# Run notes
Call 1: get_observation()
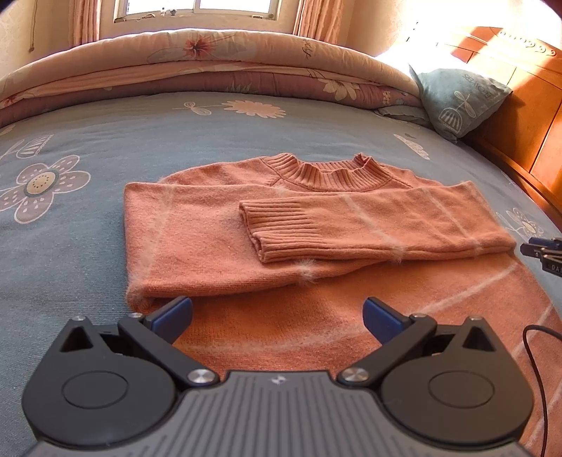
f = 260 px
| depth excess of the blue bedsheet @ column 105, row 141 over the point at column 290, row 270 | 6.4 inches |
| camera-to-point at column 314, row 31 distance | 65.6 inches |
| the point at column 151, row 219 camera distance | 8.0 inches |
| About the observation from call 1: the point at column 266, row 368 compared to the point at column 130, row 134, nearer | the point at column 266, row 368 |
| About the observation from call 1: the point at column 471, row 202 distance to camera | 13.0 inches |
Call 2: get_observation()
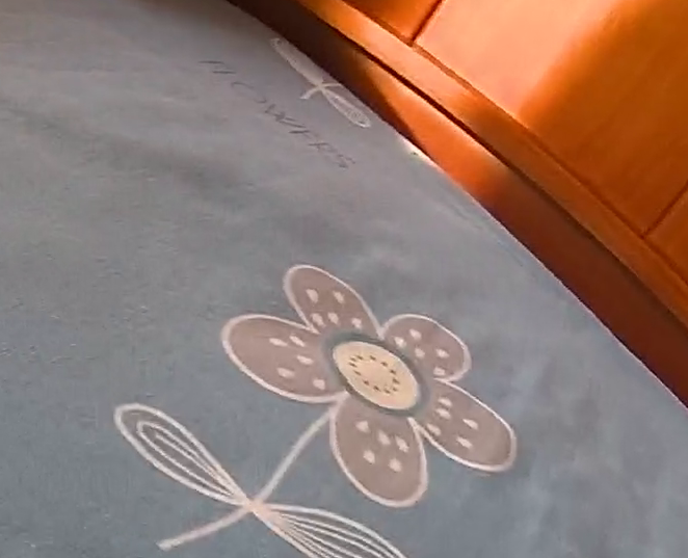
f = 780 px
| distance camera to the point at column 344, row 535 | 10.5 inches |
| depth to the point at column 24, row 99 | 14.9 inches |
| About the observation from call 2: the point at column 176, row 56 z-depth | 21.1 inches |
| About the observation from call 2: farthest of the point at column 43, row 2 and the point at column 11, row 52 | the point at column 43, row 2 |
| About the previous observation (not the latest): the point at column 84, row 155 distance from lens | 12.1 inches |
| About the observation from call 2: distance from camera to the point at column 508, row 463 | 14.3 inches |
